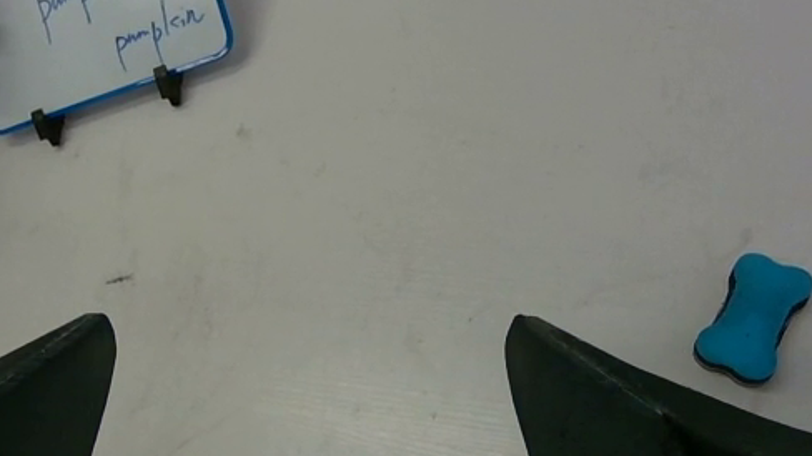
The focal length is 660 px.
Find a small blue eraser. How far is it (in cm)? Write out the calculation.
Location: (769, 290)
Edges: (727, 373), (779, 263)
Size in the image = sqrt((779 - 727)^2 + (373 - 263)^2) = 122 px
Physical size ≈ 7.0 cm
Distance from the camera = focal length * physical size / size in the image = 660 * 7.0 / 122 = 37.9 cm
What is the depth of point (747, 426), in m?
0.081
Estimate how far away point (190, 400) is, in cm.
49.3
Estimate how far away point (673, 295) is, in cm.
39.6
